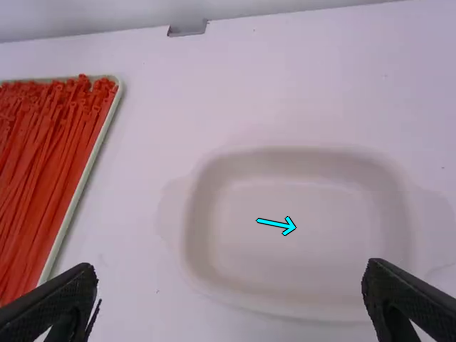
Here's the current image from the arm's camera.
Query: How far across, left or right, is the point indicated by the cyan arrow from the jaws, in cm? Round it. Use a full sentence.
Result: Taken left-right from the claw, the point indicated by the cyan arrow is located 6 cm to the right.
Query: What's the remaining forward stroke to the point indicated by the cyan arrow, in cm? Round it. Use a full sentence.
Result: The fingertips would draw level with the point indicated by the cyan arrow after a forward move of 15 cm.
